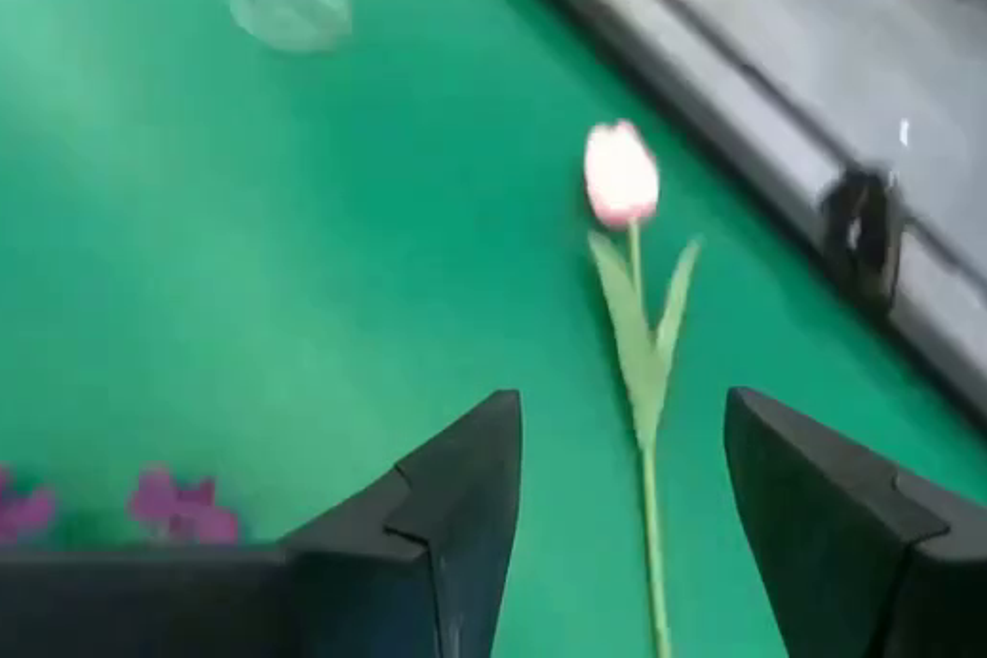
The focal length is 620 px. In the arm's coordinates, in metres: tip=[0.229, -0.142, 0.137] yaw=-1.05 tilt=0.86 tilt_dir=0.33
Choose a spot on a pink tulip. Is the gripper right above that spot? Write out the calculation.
Pink tulip: pixel (619, 174)
Going straight down, the gripper lands at: (510, 527)
Error right in the image: about 0.040 m
Error up in the image: about 0.154 m
Image right, in the arm's axes = (cos(yaw), sin(yaw)) = (cos(-1.05), sin(-1.05)) = (0.498, -0.867)
Image up, in the arm's axes = (-sin(yaw), cos(yaw)) = (0.867, 0.498)
Move = error right * image right + error up * image up = 0.040 * (0.498, -0.867) + 0.154 * (0.867, 0.498) = (0.153, 0.042) m
New position = tip + move = (0.229, -0.142) + (0.153, 0.042) = (0.382, -0.100) m
Distance to move = sqrt(0.153^2 + 0.042^2) = 0.159 m
Lined up (within 0.02 m)? 0.159 >= 0.02, so no
